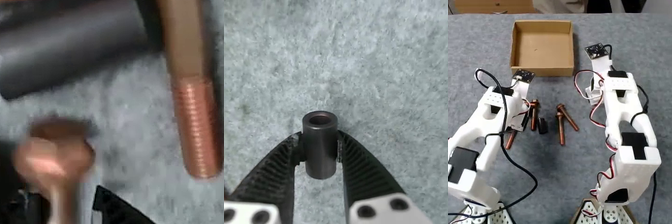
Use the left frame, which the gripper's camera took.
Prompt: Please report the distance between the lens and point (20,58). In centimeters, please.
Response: I'd estimate 9.9 cm.

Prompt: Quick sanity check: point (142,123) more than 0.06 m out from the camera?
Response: Yes.

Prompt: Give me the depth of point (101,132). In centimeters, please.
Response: It's 12.4 cm away.

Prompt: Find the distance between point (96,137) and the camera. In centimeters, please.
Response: Somewhere near 12.5 cm.

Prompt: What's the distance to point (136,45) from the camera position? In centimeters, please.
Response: 10.2 cm, roughly.

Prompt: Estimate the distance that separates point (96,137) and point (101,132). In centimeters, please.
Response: Straight line: 0.2 cm.

